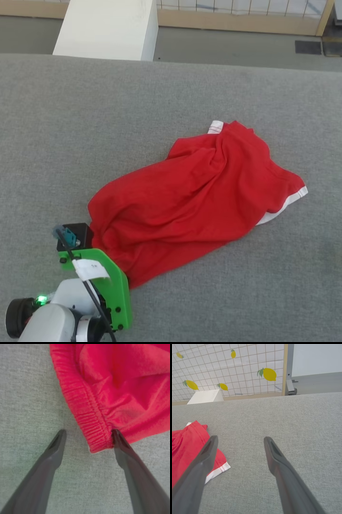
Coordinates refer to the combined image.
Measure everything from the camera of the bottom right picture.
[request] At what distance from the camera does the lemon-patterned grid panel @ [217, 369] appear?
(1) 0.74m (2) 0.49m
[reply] 1
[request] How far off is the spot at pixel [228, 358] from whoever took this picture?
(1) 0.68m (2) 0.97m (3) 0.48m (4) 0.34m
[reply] 1
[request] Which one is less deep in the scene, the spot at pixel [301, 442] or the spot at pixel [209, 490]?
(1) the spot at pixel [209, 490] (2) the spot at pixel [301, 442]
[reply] 1
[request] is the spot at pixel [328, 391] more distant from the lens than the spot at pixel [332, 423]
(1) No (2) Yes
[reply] 2
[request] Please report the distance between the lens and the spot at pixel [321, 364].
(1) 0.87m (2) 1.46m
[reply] 1
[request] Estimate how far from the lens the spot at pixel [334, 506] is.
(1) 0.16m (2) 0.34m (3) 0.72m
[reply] 1
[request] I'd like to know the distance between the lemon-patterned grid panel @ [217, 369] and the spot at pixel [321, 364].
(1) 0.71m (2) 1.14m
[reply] 1
